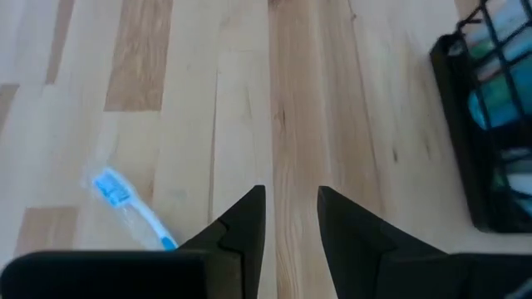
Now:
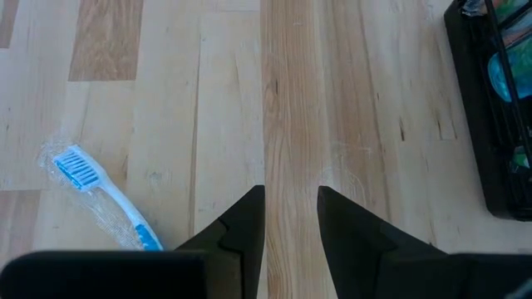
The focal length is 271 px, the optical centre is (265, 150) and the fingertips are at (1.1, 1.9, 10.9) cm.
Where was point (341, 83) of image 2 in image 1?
[340, 114]
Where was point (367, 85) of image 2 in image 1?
[364, 115]
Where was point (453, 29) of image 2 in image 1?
[438, 66]
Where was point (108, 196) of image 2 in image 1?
[138, 212]
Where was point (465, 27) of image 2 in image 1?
[448, 65]
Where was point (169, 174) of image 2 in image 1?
[189, 193]
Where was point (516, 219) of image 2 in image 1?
[499, 234]
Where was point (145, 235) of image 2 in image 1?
[169, 245]
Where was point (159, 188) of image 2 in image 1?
[180, 205]
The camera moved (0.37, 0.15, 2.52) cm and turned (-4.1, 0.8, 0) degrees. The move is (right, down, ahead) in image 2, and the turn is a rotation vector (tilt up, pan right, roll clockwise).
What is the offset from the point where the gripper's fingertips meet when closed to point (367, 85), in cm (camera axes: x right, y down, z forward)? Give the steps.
Match in image 1: (364, 115)
Lens distortion: small
Without the rotation = (364, 115) rotated by (4.1, -0.8, 0) degrees = (361, 95)
Disparity in y = 95 − 85 = 10 px
Pixels from centre = 95 − 150 = -55 px
Depth = (focal length × move down − pixels from centre × move ahead) ÷ disparity = (271 × 0.15 − (-55) × 2.52) ÷ 10 = (40.65 − (-138.6)) ÷ 10 = 179.25 ÷ 10 = 17.9 cm
Right of the camera = (x − centre x) × depth ÷ focal length = (367 − 265) × 17.9 ÷ 271 = 6.7 cm
Down from the camera = (y − centre y) × depth ÷ focal length = (85 − 150) × 17.9 ÷ 271 = -4.3 cm
Offset = (right, down, depth) − fingertips = (6.7, -4.3, 17.9) − (1.1, 1.9, 10.9) = (5.6, -6.2, 7.0) cm
Is that point where the fingertips would close? no
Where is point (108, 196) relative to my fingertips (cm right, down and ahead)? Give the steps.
Match in image 1: (138, 212)
Lens distortion: small
Without the rotation = (138, 212) rotated by (4.1, -0.8, 0) degrees = (135, 192)
Disparity in x = 135 − 108 = 27 px
Pixels from centre = 135 − 265 = -130 px
Depth = (focal length × move right − pixels from centre × move ahead) ÷ disparity = (271 × 0.37 − (-130) × 2.52) ÷ 27 = (100.27 − (-327.6)) ÷ 27 = 427.87 ÷ 27 = 15.8 cm
Right of the camera = (x − centre x) × depth ÷ focal length = (108 − 265) × 15.8 ÷ 271 = -9.2 cm
Down from the camera = (y − centre y) × depth ÷ focal length = (196 − 150) × 15.8 ÷ 271 = 2.7 cm
Offset = (right, down, depth) − fingertips = (-9.2, 2.7, 15.8) − (1.1, 1.9, 10.9) = (-10.3, 0.8, 4.9) cm
Is that point where the fingertips would close? no
